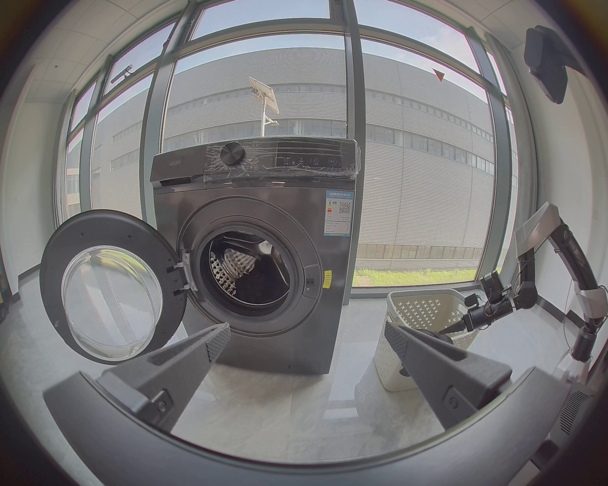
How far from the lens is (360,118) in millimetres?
741

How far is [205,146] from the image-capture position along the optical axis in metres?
0.35

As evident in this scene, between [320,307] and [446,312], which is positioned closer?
[320,307]

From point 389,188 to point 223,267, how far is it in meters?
1.00

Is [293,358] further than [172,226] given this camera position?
Yes

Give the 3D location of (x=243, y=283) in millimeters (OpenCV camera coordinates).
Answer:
(-228, 159, 599)

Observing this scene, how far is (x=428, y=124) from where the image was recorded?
80.0cm

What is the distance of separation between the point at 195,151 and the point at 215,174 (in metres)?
0.10

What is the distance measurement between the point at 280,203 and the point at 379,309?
3.249ft

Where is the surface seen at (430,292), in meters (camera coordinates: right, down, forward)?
(0.551, 0.218, 0.588)

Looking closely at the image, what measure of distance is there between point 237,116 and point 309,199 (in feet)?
3.27

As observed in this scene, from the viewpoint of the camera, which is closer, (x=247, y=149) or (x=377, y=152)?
(x=247, y=149)

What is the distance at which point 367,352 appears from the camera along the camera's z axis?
0.67 m

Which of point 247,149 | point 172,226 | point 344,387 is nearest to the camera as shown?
point 247,149

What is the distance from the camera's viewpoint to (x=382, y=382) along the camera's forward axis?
0.50m

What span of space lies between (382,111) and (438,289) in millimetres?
1057

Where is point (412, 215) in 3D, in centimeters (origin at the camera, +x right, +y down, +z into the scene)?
(72.5, -17.7, 97.1)

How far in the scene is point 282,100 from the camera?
84.5 cm

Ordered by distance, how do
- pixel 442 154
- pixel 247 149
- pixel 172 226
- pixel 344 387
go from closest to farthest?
pixel 247 149 < pixel 172 226 < pixel 344 387 < pixel 442 154

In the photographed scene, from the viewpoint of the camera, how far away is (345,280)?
434mm

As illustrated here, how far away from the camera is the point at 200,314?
19.18 inches

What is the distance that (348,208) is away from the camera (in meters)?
0.38

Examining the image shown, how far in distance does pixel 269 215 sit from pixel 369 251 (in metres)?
0.86
